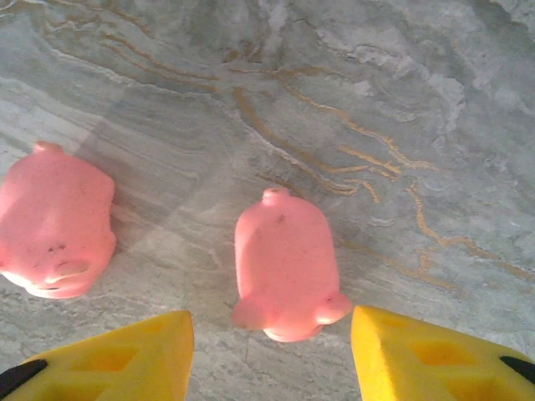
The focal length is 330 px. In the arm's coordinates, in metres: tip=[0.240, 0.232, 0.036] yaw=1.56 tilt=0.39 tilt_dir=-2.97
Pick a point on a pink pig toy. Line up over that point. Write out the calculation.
Pink pig toy: at (56, 236)
Where the gripper would land: (276, 297)
Error right in the picture ≈ -0.060 m
Error up in the picture ≈ 0.026 m
Picture right, in the arm's axes = (cos(yaw), sin(yaw)) = (cos(1.56), sin(1.56)) = (0.011, 1.000)
Picture up, in the arm's axes = (-sin(yaw), cos(yaw)) = (-1.000, 0.011)
Move = error right · picture right + error up · picture up = -0.060 · (0.011, 1.000) + 0.026 · (-1.000, 0.011) = (-0.027, -0.060) m
New position = tip + move = (0.240, 0.232) + (-0.027, -0.060) = (0.213, 0.172) m
Length of the move = √((-0.027)² + (-0.060)²) = 0.066 m
Already lined up (within 0.02 m)? 0.066 ≥ 0.02, so no
